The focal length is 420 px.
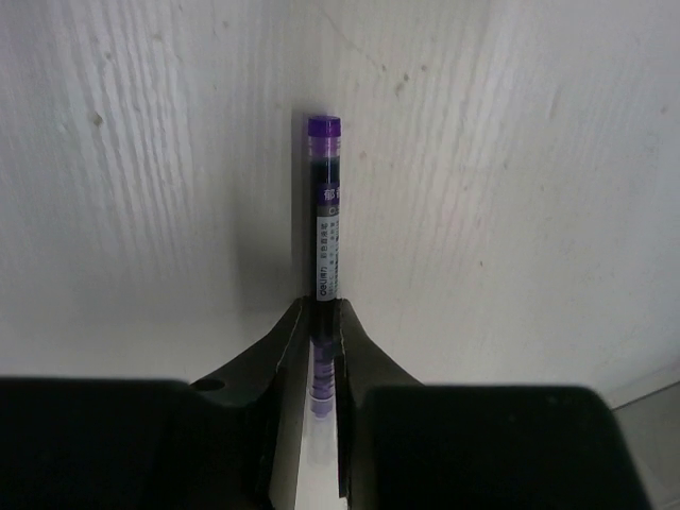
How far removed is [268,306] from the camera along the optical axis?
0.150m

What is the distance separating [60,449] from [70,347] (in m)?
0.136

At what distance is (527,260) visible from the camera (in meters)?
0.164

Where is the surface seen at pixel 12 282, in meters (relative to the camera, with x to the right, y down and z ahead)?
(-0.103, 0.006, 0.129)

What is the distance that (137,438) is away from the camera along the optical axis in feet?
0.105

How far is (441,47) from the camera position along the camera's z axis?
4.74 inches

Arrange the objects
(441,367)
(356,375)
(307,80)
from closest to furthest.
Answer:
(356,375)
(307,80)
(441,367)

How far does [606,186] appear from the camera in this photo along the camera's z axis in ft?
0.507

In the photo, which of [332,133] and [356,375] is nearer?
[356,375]

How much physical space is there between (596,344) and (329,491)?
14.9cm

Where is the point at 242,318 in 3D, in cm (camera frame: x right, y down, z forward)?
(-3.5, 2.1, 15.1)

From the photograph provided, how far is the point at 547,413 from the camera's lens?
0.032m

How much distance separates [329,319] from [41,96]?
0.346 feet

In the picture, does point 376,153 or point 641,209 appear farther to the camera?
point 641,209

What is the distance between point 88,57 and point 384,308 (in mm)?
121

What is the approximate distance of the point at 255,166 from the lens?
0.126 metres

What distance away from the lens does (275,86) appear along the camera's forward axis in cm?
11.7
